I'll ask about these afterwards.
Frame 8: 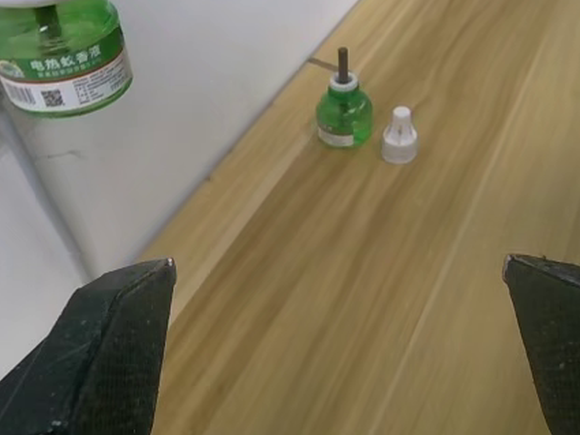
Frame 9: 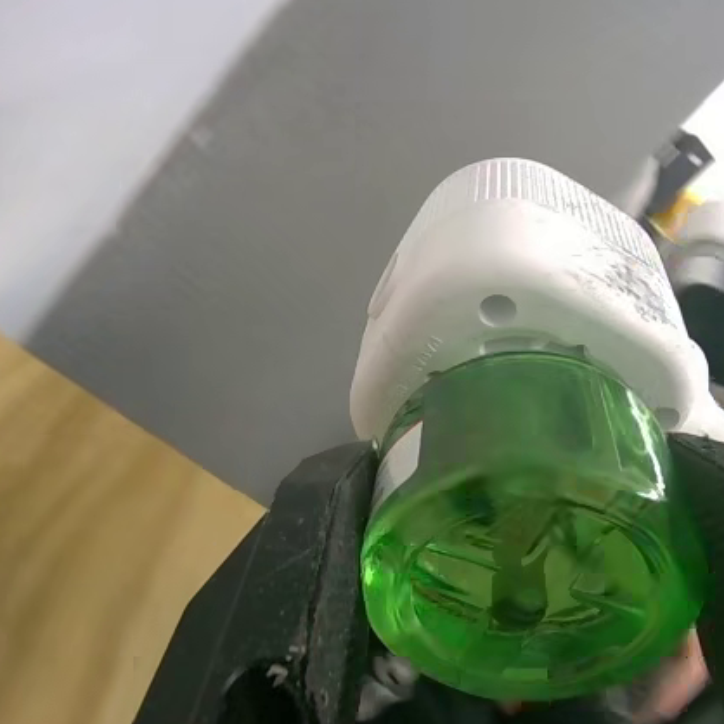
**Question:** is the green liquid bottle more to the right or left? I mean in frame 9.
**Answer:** Right

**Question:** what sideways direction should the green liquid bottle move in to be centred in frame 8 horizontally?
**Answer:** Right

